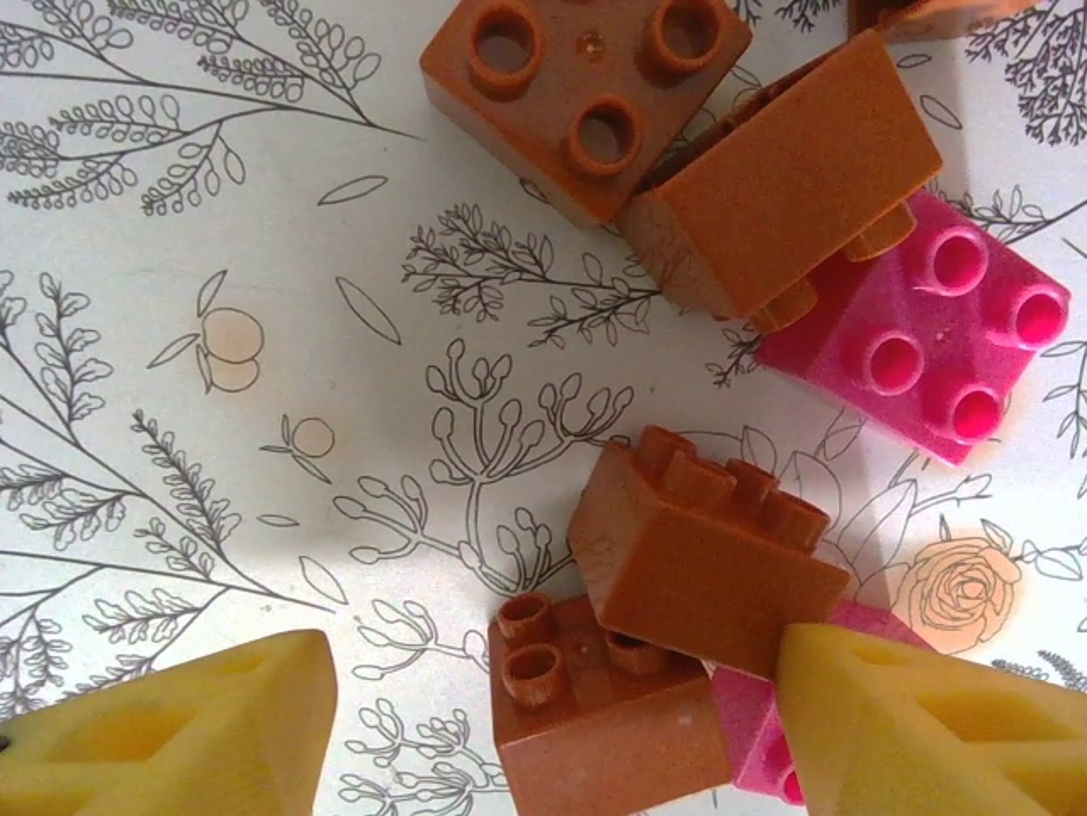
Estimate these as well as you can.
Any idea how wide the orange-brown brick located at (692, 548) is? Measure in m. Something like 0.041 m.
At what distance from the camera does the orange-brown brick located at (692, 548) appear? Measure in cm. The depth is 8.8 cm.
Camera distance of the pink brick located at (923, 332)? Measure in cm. About 9.8 cm.
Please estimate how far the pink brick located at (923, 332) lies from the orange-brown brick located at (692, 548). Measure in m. About 0.049 m apart.
